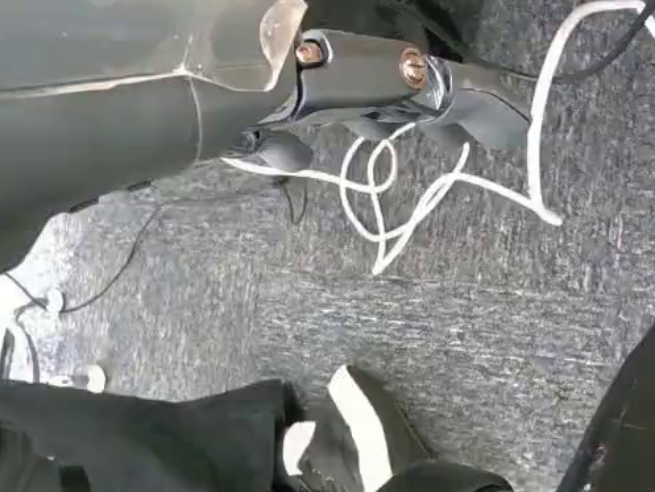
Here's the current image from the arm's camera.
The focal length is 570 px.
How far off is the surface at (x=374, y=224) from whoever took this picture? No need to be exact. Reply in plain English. The surface at (x=374, y=224) is at a depth of 861mm.
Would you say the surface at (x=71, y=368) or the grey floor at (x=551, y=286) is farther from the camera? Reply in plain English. Seen from the camera, of the surface at (x=71, y=368) and the grey floor at (x=551, y=286) the further one is the surface at (x=71, y=368).
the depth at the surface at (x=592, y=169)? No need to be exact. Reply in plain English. The distance between the lens and the surface at (x=592, y=169) is 671mm.
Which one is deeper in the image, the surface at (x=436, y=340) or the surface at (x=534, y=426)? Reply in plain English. Given the surface at (x=534, y=426) and the surface at (x=436, y=340), the farther one from the lens is the surface at (x=436, y=340).
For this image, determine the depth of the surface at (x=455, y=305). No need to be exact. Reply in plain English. Looking through the camera, the surface at (x=455, y=305) is about 756mm away.
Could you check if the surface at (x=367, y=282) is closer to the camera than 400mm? no
